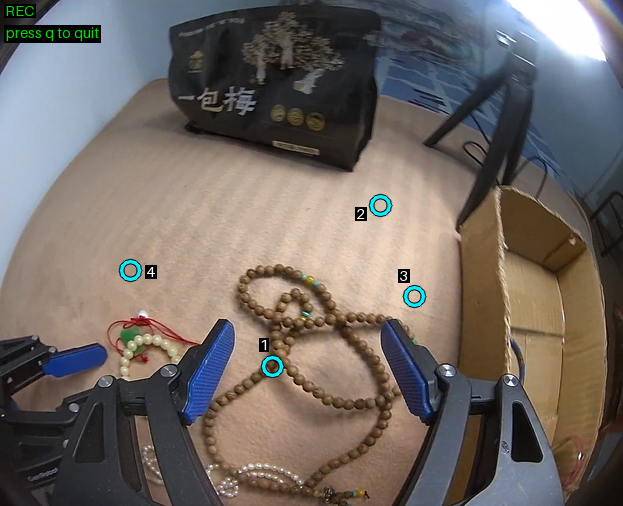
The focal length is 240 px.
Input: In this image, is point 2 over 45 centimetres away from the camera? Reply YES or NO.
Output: NO
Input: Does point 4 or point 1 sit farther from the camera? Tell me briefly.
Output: Point 4, I'd say.
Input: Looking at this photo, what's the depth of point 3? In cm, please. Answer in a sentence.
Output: I'd say 15.6 centimetres.
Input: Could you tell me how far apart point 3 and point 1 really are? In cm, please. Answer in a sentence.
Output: The distance is about 10.5 centimetres.
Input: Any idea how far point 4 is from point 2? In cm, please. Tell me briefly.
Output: Somewhere around 21.9 centimetres.
